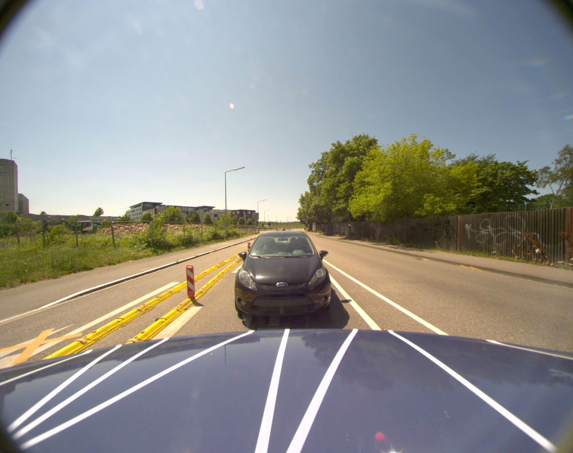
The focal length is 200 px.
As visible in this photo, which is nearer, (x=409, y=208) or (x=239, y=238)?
(x=409, y=208)

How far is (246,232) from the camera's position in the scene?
3709cm

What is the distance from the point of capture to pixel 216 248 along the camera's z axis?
52.2 feet

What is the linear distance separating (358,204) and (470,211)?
49.1 m

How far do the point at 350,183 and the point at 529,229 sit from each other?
14734 millimetres

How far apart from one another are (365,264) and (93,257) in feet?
44.4

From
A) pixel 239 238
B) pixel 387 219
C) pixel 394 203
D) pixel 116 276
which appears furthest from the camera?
pixel 239 238

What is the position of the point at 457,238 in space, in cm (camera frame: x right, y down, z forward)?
(932, 51, 1103)

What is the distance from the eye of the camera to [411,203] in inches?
579

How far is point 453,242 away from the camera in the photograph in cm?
1126

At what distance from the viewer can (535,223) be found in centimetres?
775

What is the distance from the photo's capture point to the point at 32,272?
21.6ft

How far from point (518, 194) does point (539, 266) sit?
5886 cm

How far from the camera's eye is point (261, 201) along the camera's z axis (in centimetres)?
5325

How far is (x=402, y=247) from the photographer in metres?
14.7

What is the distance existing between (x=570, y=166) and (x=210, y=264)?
79987 mm

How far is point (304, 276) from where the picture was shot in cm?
327

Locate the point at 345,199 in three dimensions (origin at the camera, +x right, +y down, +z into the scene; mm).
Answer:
(6407, -3212, 22438)

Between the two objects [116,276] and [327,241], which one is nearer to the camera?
[116,276]

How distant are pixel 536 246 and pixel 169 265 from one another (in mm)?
14755

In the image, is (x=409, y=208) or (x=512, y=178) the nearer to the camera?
(x=409, y=208)

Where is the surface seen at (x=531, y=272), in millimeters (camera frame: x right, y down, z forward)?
(8408, 1495, 6946)

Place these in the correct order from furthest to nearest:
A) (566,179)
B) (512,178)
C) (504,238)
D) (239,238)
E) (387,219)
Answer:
1. (566,179)
2. (512,178)
3. (239,238)
4. (387,219)
5. (504,238)
